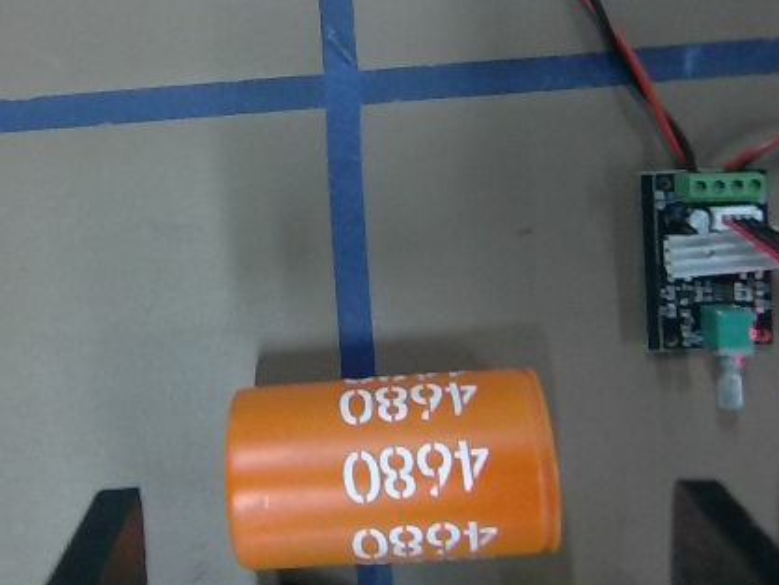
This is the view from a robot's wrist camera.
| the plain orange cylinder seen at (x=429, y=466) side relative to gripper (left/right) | right |
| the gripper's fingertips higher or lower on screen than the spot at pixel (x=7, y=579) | higher |
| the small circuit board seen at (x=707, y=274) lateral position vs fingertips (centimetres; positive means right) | +8.9 |
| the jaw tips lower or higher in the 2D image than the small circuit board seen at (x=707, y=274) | lower |
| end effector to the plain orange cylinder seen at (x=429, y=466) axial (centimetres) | 4.6 |
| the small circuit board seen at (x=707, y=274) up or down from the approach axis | up |
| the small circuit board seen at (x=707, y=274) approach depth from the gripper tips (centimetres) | 7.9 |
